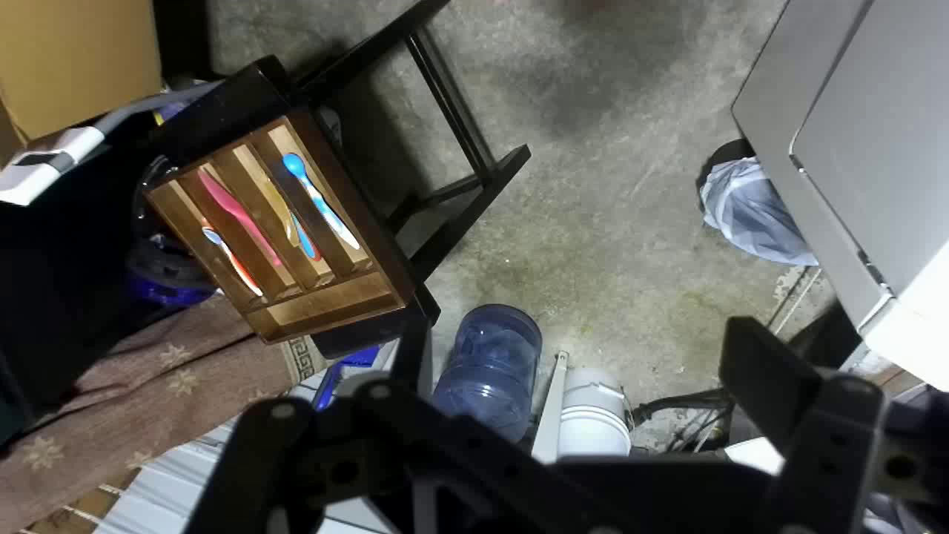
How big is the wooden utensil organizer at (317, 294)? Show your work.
Physical size: about 31.4 cm
Edge pixels: (223, 147), (340, 325)
Size in pixels = sqrt((340 - 223)^2 + (325 - 147)^2) = 213 px
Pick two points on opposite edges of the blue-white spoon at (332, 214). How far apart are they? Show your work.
Physical size: about 16.2 cm
Edge pixels: (287, 154), (357, 248)
Size in pixels = sqrt((357 - 287)^2 + (248 - 154)^2) = 117 px
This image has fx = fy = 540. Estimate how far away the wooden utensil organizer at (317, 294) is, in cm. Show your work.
Distance from the camera = focal length * physical size / size in pixels = 540 * 31.4 / 213 = 79.6 cm
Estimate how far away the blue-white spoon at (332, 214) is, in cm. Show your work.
Distance from the camera = focal length * physical size / size in pixels = 540 * 16.2 / 117 = 74.8 cm
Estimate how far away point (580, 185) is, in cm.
143.0
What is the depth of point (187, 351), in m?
1.465
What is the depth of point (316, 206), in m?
0.781
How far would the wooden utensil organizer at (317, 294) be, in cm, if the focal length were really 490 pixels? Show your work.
Distance from the camera = focal length * physical size / size in pixels = 490 * 31.4 / 213 = 72.2 cm
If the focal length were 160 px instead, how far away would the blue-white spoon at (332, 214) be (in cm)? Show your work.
Distance from the camera = focal length * physical size / size in pixels = 160 * 16.2 / 117 = 22.2 cm
